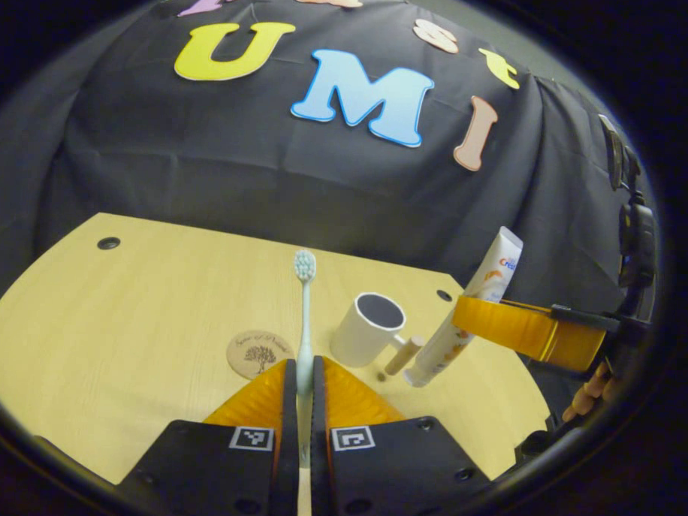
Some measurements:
Estimate the camera's range to the round coaster at (261, 353). No need to be exact. -> about 33 cm
What distance is the black cloth wall at (244, 181) from the camera at? No need to be exact. -> about 65 cm
If I'm looking through this camera, how far away is the white cup at (368, 329)? No need to be exact. -> about 33 cm
Depth of the wooden desktop at (124, 317) from the viewer? No need to be exact. -> about 25 cm
depth of the spot at pixel (441, 399)
No need to be exact. -> about 37 cm
what's the real distance the round coaster at (261, 353) to the white cup at (368, 329)
No need to be exact. -> about 17 cm
is the spot at pixel (345, 144) nearer to camera compared to the spot at pixel (393, 385)
Answer yes or no. -> no
